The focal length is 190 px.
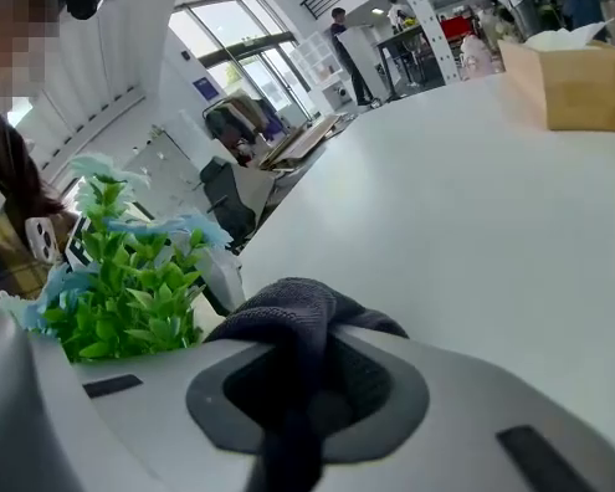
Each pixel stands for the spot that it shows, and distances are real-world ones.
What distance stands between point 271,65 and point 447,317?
5361mm

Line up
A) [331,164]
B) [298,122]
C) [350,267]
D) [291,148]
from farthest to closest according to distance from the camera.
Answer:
1. [298,122]
2. [291,148]
3. [331,164]
4. [350,267]

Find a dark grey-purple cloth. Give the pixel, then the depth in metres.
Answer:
[296, 324], 0.085 metres

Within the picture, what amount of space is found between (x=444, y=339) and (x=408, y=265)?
0.058 meters

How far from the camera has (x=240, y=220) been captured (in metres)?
1.725

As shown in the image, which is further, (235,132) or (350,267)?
(235,132)

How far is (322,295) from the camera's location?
10.1cm

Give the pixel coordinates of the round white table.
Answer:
[492, 208]

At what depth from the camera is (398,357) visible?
6.4cm

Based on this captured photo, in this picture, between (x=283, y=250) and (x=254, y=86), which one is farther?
(x=254, y=86)

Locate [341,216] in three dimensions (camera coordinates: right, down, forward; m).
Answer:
(0.040, -0.035, 0.218)

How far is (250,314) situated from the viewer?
87 mm

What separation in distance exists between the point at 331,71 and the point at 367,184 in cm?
529.0

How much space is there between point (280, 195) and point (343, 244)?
2.460 meters

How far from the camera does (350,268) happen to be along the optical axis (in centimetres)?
16.1

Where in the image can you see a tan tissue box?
(573, 83)

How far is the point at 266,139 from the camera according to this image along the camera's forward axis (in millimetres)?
3443

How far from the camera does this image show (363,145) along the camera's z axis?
12.66 inches

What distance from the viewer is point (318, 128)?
293.2 centimetres

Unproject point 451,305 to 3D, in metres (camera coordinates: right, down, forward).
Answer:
(0.086, 0.036, 0.094)
